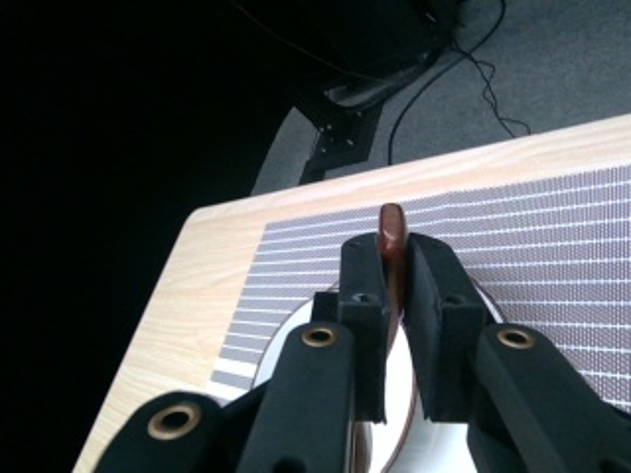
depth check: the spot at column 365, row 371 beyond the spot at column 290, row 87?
No

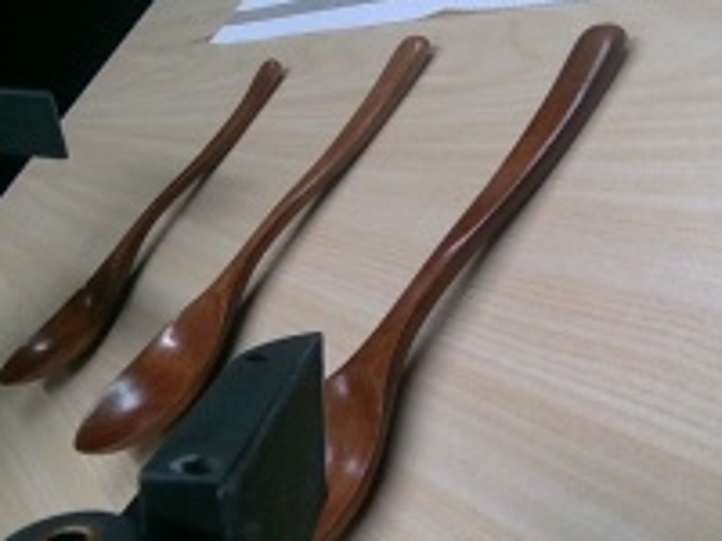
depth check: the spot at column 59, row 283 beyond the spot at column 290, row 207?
Yes

